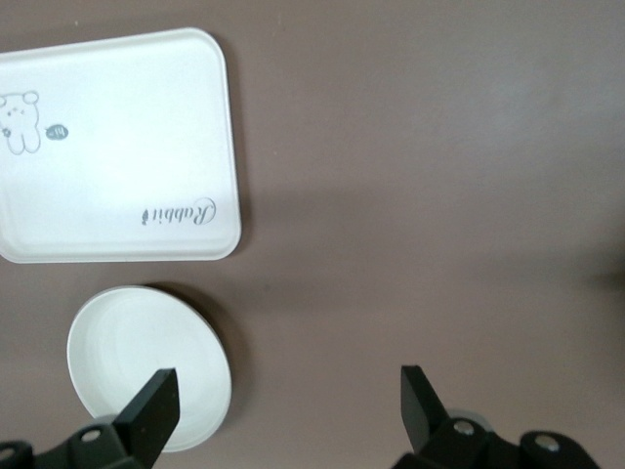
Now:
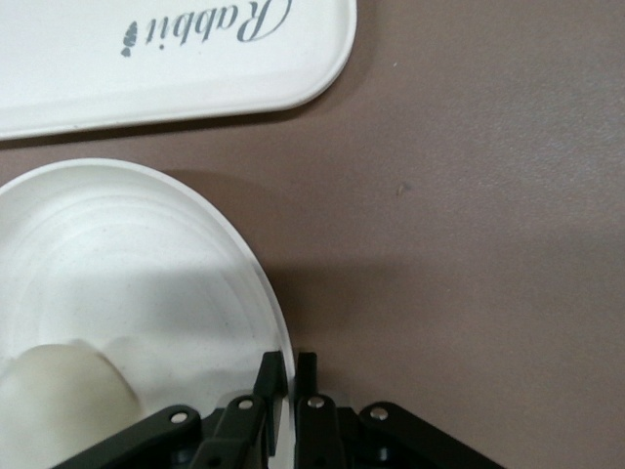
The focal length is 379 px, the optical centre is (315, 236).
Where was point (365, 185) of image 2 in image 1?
[252, 286]
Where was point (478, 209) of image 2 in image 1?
[294, 297]
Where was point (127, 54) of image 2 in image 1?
[144, 224]
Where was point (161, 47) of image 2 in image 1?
[160, 222]
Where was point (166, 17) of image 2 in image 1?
[161, 209]
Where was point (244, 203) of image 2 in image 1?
[203, 290]
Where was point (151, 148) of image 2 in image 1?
[160, 265]
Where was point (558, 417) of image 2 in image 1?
[326, 372]
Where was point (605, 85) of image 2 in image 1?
[337, 254]
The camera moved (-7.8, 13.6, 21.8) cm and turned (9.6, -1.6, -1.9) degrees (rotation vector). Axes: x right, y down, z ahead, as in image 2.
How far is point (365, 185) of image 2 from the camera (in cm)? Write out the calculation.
Same point in image 1: (252, 286)
Lens distortion: small
With the camera's turn undone = (252, 286) rotated by (-9.6, 1.6, 1.9) degrees = (258, 350)
Parallax in y = 350 − 185 = 165 px
Pixels from centre = 350 − 236 = 114 px
Depth = (focal length × move down − pixels from centre × move ahead) / parallax = (379 × 13.6 − 114 × 21.8) / 165 = (5154.4 − 2485.2) / 165 = 2669.2 / 165 = 16.2 cm
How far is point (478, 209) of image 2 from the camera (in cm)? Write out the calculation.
Same point in image 1: (294, 297)
Lens distortion: small
With the camera's turn undone = (294, 297) rotated by (-9.6, 1.6, 1.9) degrees = (301, 364)
Parallax in x = 301 − 478 = -177 px
Pixels from centre = 301 − 315 = -14 px
Depth = (focal length × move right − pixels from centre × move ahead) / parallax = (379 × (-7.8) − (-14) × 21.8) / (-177) = (-2956.2 − (-305.2)) / (-177) = -2651 / (-177) = 15.0 cm
